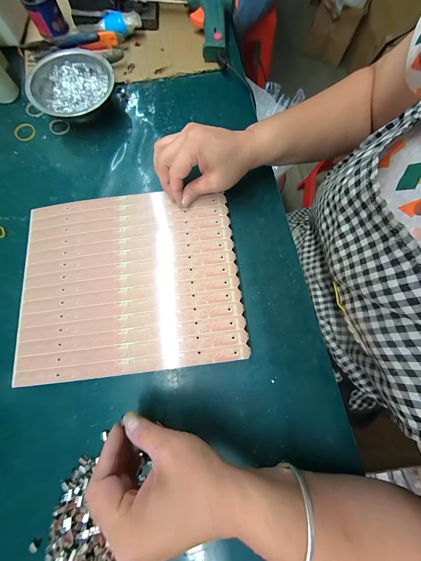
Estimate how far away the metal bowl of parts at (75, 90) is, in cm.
31.8
